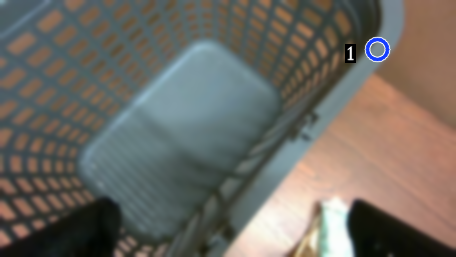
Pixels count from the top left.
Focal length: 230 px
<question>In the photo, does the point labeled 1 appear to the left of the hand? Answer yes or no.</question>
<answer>No.</answer>
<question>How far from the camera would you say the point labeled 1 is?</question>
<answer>6.5 in.</answer>
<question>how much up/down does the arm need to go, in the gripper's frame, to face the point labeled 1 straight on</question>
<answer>Up: 2.0 in.</answer>
